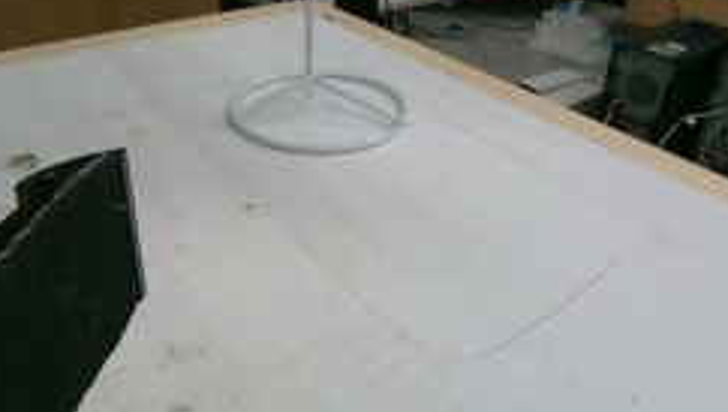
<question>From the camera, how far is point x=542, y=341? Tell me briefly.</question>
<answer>Along the camera's viewing axis, point x=542, y=341 is 30.6cm out.</answer>
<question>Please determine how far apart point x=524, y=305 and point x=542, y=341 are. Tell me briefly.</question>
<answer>Measured in 3D, the distance from point x=524, y=305 to point x=542, y=341 is 2.5cm.</answer>
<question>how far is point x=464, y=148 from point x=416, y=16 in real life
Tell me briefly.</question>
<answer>The actual distance between point x=416, y=16 and point x=464, y=148 is close to 258.8cm.</answer>
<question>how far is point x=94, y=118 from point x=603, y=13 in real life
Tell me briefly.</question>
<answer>Point x=603, y=13 and point x=94, y=118 sit about 305.2cm from each other.</answer>
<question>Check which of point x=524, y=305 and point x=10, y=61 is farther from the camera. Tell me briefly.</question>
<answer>Comparing how far point x=524, y=305 and point x=10, y=61 are from the camera, the farther is point x=10, y=61.</answer>
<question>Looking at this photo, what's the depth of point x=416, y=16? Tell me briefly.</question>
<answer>The distance from the camera to point x=416, y=16 is 290.7cm.</answer>
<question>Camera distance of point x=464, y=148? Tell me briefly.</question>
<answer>The estimated depth of point x=464, y=148 from the camera is 45.9cm.</answer>
